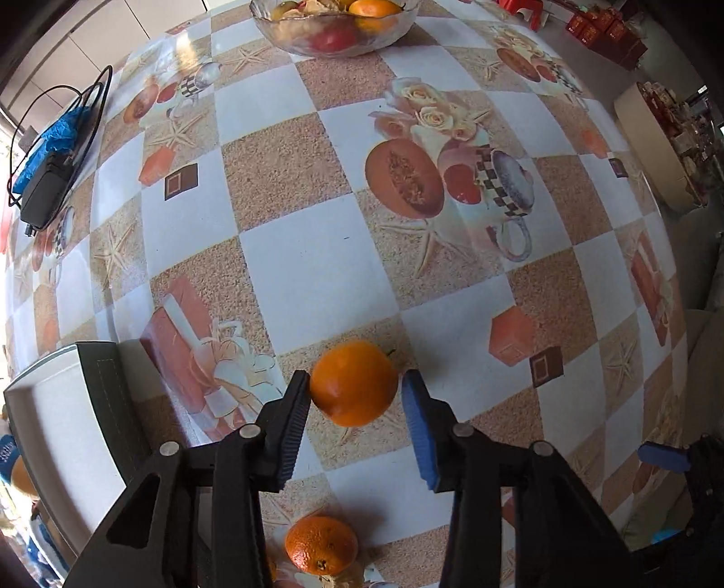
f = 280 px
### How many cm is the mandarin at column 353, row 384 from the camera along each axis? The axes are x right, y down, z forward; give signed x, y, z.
(-0.1, 2.8, 10.0)

